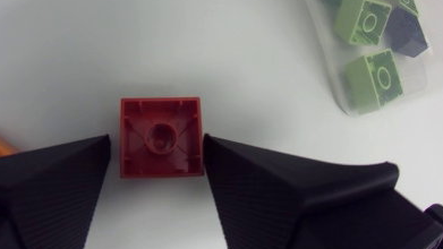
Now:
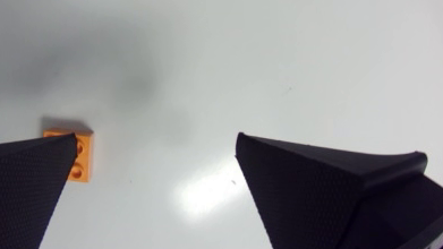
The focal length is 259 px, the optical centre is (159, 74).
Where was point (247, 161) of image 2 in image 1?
on the gripper
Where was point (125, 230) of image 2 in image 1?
out of view
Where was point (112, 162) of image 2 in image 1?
out of view
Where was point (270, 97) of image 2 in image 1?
out of view
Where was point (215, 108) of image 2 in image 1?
out of view
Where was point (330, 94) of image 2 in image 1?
out of view
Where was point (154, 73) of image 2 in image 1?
out of view
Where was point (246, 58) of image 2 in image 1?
out of view
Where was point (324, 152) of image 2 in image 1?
on the gripper
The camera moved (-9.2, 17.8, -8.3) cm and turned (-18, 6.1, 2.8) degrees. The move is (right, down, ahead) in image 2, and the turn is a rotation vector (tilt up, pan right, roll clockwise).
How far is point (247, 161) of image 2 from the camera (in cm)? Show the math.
In image 1: it moves with the camera, so can't triangulate
Depth ≈ 8.9 cm
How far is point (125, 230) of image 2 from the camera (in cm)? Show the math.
In image 1: out of view, so can't triangulate
Depth ≈ 17.0 cm
